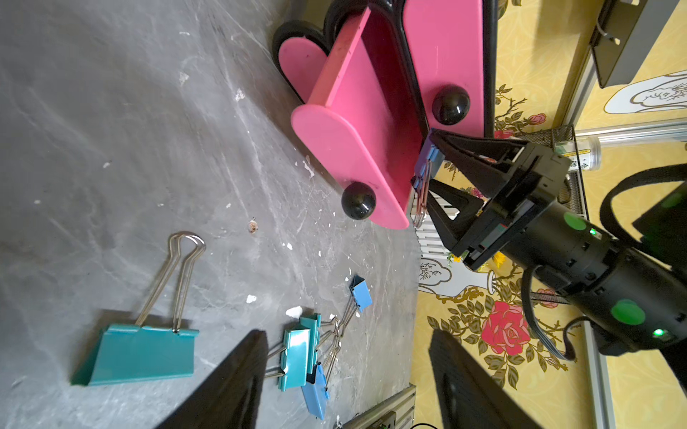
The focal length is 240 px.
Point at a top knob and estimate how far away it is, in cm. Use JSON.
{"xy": [449, 106], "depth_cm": 20.0}
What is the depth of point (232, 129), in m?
0.19
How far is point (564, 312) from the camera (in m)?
0.61
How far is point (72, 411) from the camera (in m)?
0.12
